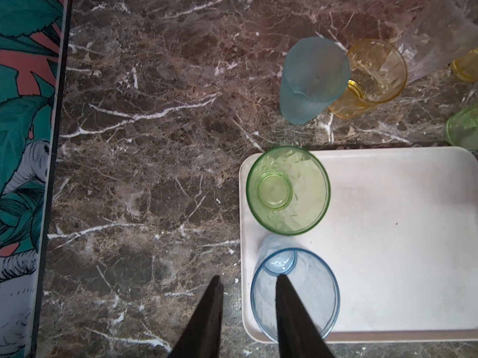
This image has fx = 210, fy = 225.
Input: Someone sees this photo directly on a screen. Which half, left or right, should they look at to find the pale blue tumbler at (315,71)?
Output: right
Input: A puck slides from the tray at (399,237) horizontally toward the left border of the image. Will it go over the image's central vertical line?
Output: yes
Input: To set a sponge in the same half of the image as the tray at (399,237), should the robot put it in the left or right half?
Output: right
